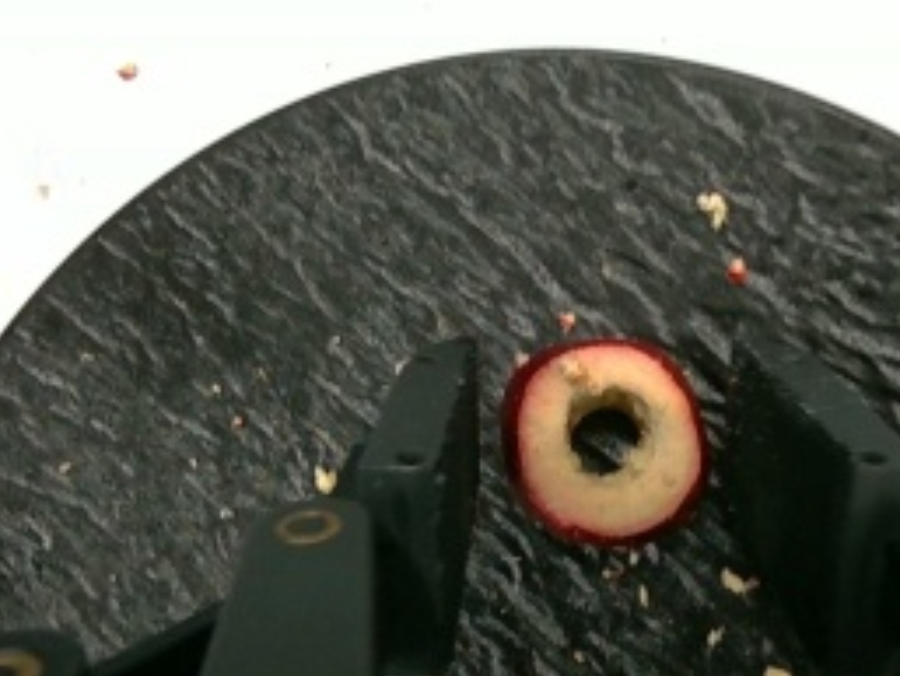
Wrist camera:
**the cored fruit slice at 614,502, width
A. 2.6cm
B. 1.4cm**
A.

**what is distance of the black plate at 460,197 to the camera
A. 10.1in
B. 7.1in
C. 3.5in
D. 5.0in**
D.

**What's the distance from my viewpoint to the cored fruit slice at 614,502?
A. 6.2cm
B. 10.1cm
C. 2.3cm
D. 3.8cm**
B.

